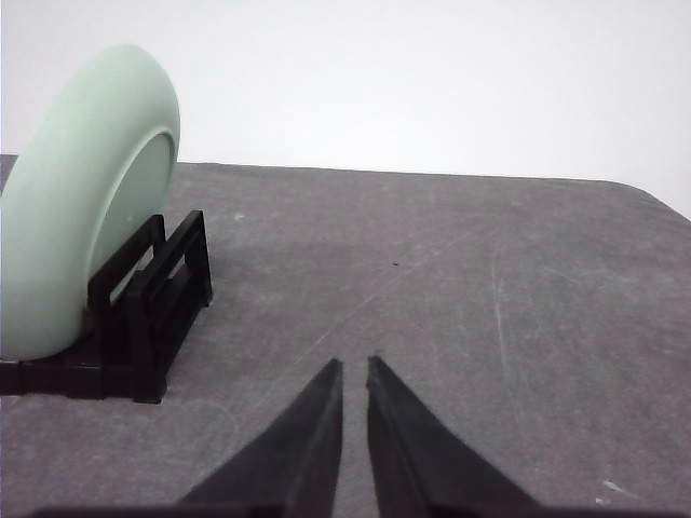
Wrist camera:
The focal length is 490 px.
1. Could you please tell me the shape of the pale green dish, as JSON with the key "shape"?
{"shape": "round"}
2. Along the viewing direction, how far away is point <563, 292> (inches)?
16.8
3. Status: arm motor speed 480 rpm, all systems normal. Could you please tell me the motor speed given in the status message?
480 rpm
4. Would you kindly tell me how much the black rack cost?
I'm sorry, but I can't tell the rack's price from the photo.
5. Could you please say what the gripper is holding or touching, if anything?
The gripper doesn't appear to be holding or touching anything.
